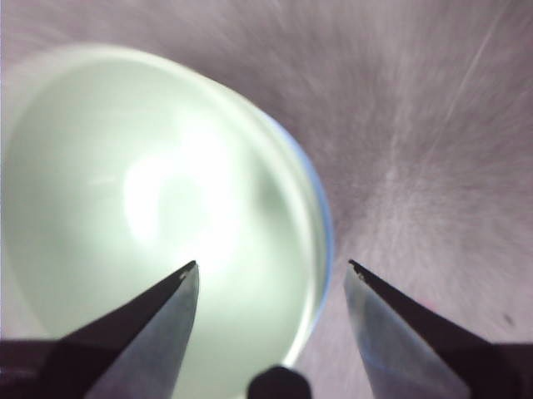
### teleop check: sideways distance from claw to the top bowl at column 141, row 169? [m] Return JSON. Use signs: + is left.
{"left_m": 0.072}

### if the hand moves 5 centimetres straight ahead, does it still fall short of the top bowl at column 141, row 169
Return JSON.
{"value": true}

